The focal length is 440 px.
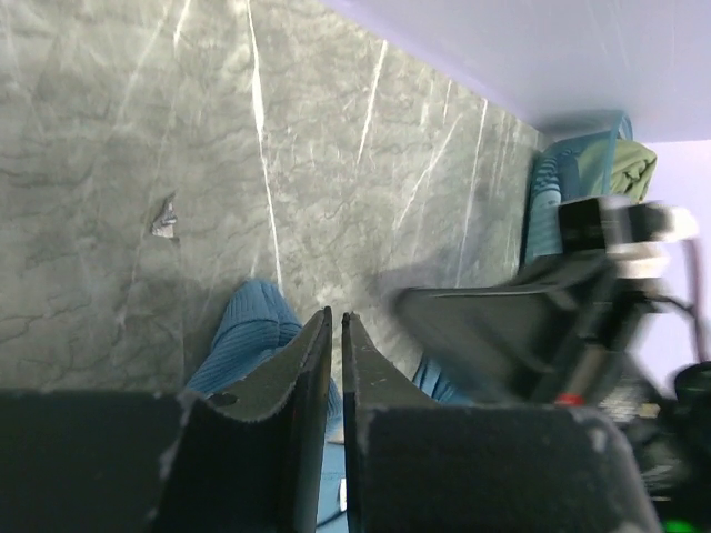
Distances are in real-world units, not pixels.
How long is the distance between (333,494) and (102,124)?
0.654ft

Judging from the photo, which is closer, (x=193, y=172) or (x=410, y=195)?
(x=193, y=172)

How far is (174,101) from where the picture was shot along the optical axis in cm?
13.5

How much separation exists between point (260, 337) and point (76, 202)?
0.069 metres

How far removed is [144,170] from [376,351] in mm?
88

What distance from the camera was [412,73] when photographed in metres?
0.248

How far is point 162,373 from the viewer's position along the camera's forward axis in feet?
0.465

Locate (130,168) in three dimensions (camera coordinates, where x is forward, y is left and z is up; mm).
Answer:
(126, 65, 30)

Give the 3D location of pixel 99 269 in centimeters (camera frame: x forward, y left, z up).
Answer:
(12.2, 7.2, 0.0)

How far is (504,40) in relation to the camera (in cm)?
24.1

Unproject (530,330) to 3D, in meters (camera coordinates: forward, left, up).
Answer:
(0.216, -0.088, -0.030)

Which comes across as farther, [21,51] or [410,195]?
[410,195]

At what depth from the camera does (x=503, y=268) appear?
423 millimetres

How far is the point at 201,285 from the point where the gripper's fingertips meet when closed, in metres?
0.048

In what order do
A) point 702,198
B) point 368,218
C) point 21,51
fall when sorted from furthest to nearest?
point 702,198, point 368,218, point 21,51

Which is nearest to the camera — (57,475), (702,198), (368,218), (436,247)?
(57,475)

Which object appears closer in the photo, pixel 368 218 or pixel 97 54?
pixel 97 54

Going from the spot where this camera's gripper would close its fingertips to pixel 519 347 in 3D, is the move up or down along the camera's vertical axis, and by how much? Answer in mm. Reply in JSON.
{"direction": "down", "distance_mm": 20}

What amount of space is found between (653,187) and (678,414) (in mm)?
458

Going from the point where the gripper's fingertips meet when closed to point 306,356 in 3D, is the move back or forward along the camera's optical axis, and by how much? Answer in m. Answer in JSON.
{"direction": "back", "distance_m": 0.046}

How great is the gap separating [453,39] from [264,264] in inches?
6.78

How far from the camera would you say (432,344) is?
20.0 cm

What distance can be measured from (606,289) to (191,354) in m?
0.199

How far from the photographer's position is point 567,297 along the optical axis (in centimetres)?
21.7

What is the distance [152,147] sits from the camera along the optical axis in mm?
131

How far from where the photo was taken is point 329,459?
0.217 metres

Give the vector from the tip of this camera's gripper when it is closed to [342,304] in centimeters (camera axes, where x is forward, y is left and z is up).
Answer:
(6.8, 0.0, 0.0)
